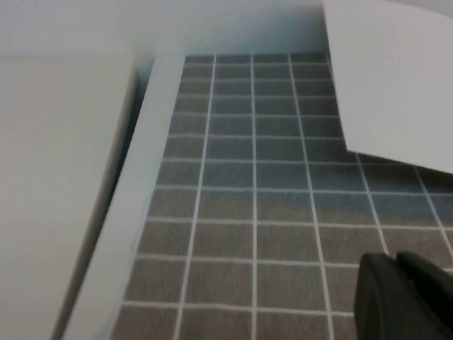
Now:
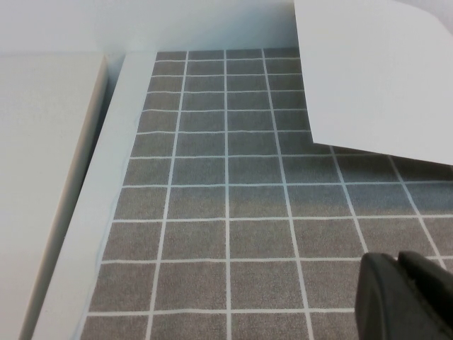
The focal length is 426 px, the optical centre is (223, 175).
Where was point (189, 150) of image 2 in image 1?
[218, 154]
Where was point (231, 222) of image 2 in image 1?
[258, 225]
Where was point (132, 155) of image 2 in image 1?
[164, 157]
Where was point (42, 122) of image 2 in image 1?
[79, 120]
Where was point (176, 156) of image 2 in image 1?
[206, 159]
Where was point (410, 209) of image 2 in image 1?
[434, 220]
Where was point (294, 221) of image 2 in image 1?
[320, 227]
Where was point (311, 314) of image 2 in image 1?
[332, 316]
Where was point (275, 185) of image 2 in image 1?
[302, 192]
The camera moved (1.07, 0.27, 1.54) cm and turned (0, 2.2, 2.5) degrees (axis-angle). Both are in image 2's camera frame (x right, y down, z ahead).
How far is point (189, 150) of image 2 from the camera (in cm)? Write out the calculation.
In image 1: (218, 154)
Lens distortion: small
Without the rotation = (218, 154) rotated by (0, -2.2, -2.5) degrees = (201, 155)
Shift in x = 201 - 189 = 12 px
Pixels from centre = 201 - 223 = -22 px
Depth = (focal length * move right - pixels from centre * move ahead) / shift = (426 * 1.07 - (-22) * 1.54) / 12 = (455.82 - (-33.88)) / 12 = 489.7 / 12 = 40.8 cm
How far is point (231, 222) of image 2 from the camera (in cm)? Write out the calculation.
In image 1: (258, 225)
Lens distortion: small
Without the rotation = (258, 225) rotated by (0, -2.2, -2.5) degrees = (244, 224)
Shift in x = 244 - 231 = 13 px
Pixels from centre = 244 - 223 = 21 px
Depth = (focal length * move right - pixels from centre * move ahead) / shift = (426 * 1.07 - 21 * 1.54) / 13 = (455.82 - 32.34) / 13 = 423.48 / 13 = 32.6 cm
